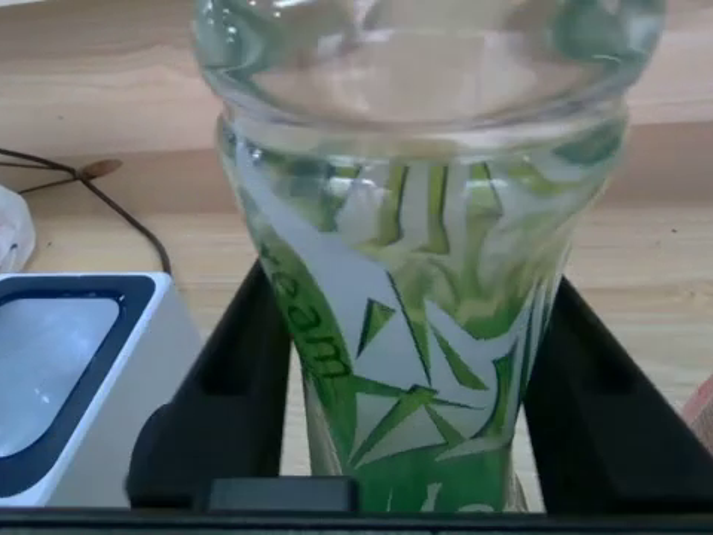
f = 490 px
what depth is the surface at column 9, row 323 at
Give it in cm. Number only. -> 20.5
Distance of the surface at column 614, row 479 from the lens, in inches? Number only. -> 2.6
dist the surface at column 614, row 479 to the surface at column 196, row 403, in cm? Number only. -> 6.4
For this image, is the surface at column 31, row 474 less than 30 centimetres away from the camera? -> yes
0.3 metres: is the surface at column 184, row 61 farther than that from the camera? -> yes
